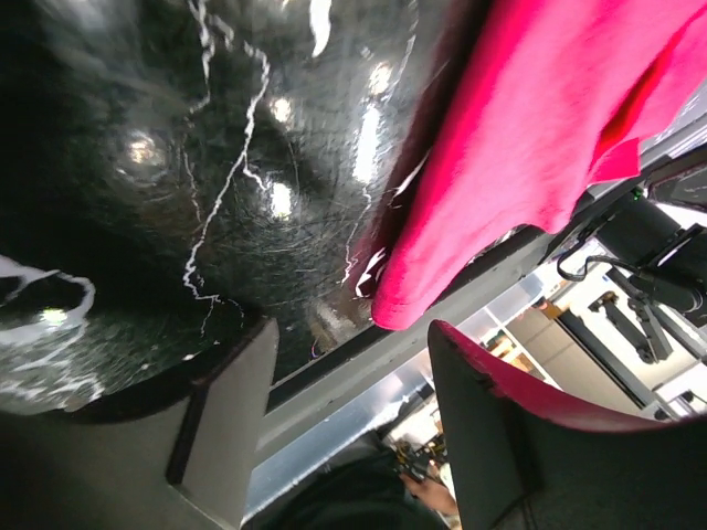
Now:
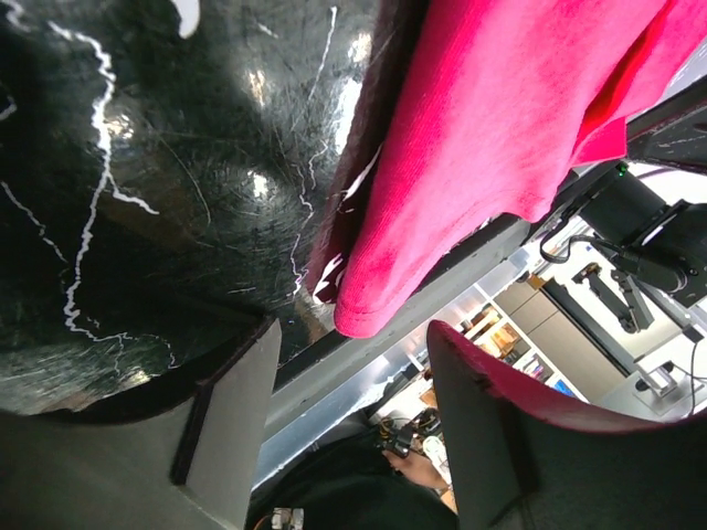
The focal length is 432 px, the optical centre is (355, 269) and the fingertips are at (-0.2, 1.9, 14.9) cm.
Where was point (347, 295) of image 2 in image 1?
[387, 286]
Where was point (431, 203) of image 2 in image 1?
[465, 205]
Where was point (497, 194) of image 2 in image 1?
[521, 205]
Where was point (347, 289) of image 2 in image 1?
[388, 281]
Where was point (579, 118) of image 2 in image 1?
[595, 136]
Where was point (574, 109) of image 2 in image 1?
[592, 127]
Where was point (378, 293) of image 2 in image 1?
[415, 285]
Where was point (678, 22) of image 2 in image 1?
[684, 55]
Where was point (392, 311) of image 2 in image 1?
[424, 307]
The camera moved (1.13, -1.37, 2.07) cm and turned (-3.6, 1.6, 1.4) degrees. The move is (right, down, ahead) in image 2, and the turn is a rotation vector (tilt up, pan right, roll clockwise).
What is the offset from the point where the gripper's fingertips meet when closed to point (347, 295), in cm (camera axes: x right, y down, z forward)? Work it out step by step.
In image 1: (387, 286)
Lens distortion: small
Without the rotation = (387, 286) rotated by (3.6, -1.6, -1.4) degrees = (375, 258)
Parallax in y = 258 - 295 = -37 px
Pixels from centre = 258 - 269 = -11 px
Depth = (focal length × move down - pixels from centre × move ahead) / parallax = (432 × (-1.37) - (-11) × 2.07) / (-37) = (-591.84 - (-22.77)) / (-37) = -569.07 / (-37) = 15.4 cm
Right of the camera = (x - centre x) × depth / focal length = (347 - 355) × 15.4 / 432 = -0.3 cm
Down from the camera = (y - centre y) × depth / focal length = (295 - 269) × 15.4 / 432 = 0.9 cm
Offset = (right, down, depth) - fingertips = (-0.3, 0.9, 15.4) - (-0.2, 1.9, 14.9) = (-0.1, -1.0, 0.5) cm
Between the fingers? maybe
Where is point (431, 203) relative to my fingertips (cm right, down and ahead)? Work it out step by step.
In image 1: (465, 205)
Lens distortion: small
Without the rotation = (465, 205) rotated by (3.6, -1.6, -1.4) degrees = (451, 175)
Parallax in y = 175 - 203 = -28 px
Pixels from centre = 175 - 269 = -94 px
Depth = (focal length × move down - pixels from centre × move ahead) / parallax = (432 × (-1.37) - (-94) × 2.07) / (-28) = (-591.84 - (-194.58)) / (-28) = -397.26 / (-28) = 14.2 cm
Right of the camera = (x - centre x) × depth / focal length = (431 - 355) × 14.2 / 432 = 2.5 cm
Down from the camera = (y - centre y) × depth / focal length = (203 - 269) × 14.2 / 432 = -2.2 cm
Offset = (right, down, depth) - fingertips = (2.5, -2.2, 14.2) - (-0.2, 1.9, 14.9) = (2.7, -4.1, -0.7) cm
Between the fingers? no
